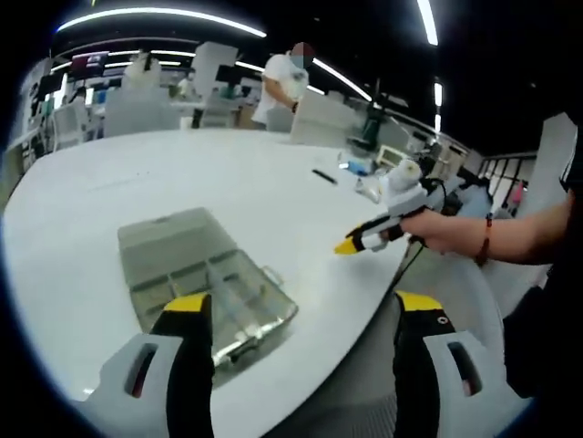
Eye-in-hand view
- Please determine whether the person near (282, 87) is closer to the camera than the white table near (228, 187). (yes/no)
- No
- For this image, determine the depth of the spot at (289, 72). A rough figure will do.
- Depth: 126 centimeters.
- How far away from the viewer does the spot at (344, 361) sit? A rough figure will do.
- It's 19 centimeters away.
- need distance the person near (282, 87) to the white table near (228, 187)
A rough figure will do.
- The distance is about 124 centimeters.
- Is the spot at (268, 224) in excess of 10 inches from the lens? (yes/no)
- Yes
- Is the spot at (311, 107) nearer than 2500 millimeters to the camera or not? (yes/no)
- Yes
